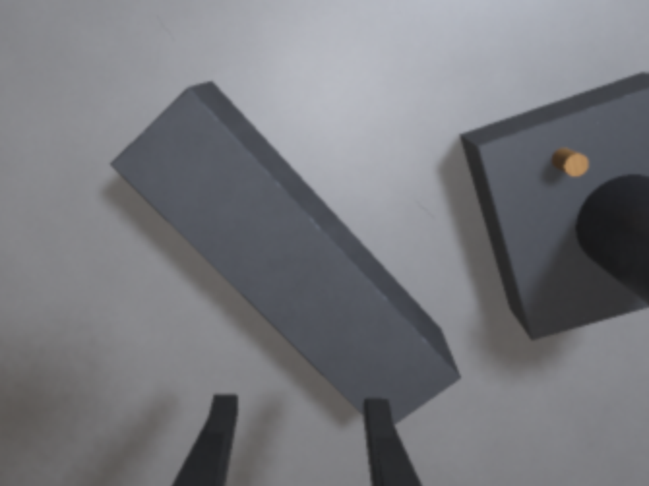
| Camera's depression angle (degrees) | 69 |
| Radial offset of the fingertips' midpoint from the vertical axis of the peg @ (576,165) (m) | 0.110 |
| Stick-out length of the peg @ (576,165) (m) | 0.011 |
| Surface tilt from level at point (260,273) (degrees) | 0 |
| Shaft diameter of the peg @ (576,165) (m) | 0.008 |
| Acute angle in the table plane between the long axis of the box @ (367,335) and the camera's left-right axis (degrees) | 48 |
